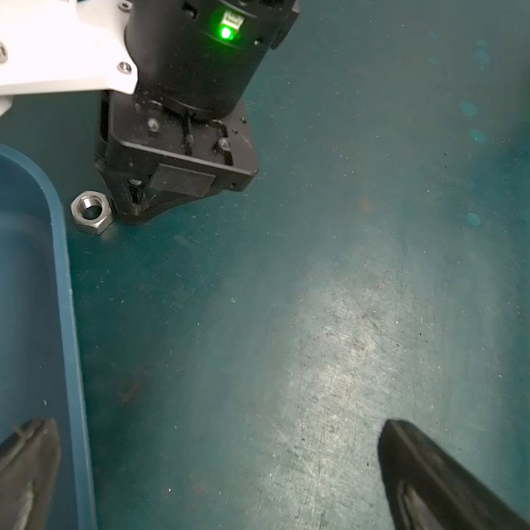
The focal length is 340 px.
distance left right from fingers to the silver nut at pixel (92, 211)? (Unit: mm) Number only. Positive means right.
-83
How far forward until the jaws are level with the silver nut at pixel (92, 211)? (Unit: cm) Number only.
15.0
